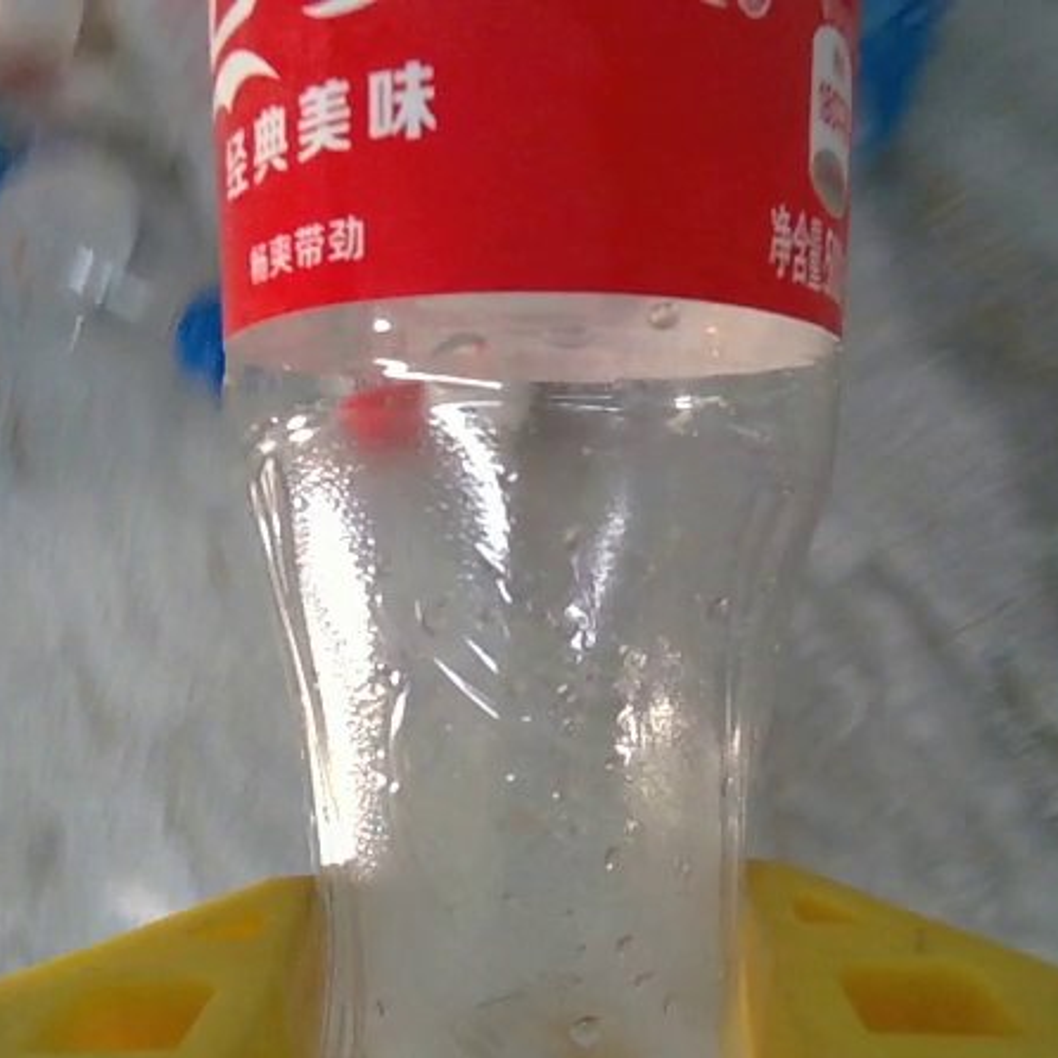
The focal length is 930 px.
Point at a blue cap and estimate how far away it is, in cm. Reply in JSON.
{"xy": [202, 330], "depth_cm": 27.3}
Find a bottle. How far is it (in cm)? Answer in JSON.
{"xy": [575, 202], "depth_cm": 7.0}
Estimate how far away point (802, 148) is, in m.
0.078
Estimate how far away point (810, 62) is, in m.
0.078
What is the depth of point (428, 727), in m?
0.082
